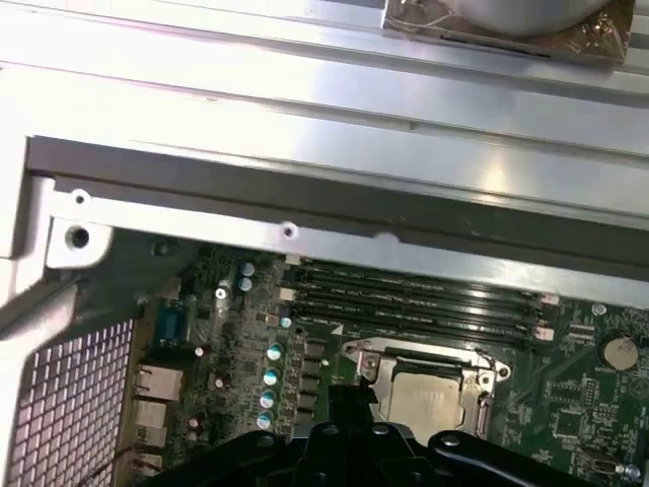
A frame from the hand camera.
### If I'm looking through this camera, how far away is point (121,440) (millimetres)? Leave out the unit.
211

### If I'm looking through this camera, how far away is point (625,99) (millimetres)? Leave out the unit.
271

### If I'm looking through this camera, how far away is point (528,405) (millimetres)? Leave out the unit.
246

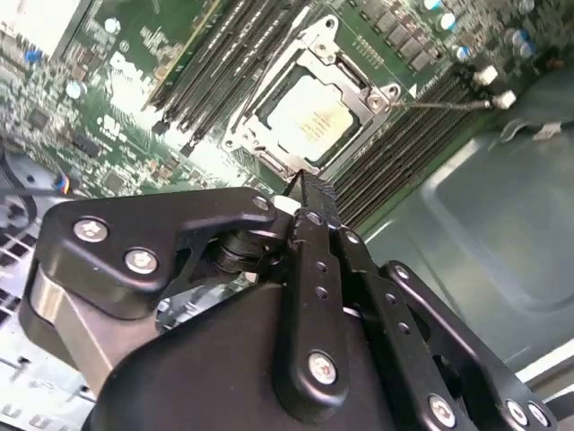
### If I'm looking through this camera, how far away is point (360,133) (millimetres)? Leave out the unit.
234

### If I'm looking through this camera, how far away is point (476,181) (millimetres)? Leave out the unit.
219

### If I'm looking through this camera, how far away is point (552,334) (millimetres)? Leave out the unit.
127

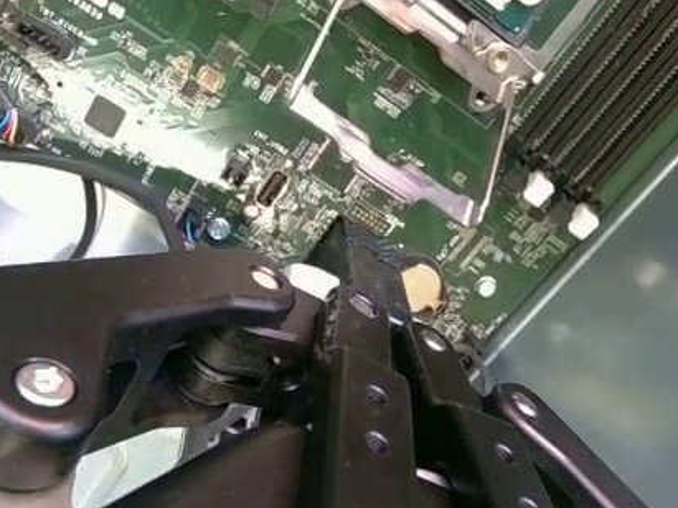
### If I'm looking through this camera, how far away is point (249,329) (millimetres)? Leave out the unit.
116

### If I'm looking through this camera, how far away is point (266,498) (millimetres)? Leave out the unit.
75

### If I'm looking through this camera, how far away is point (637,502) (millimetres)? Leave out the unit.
110

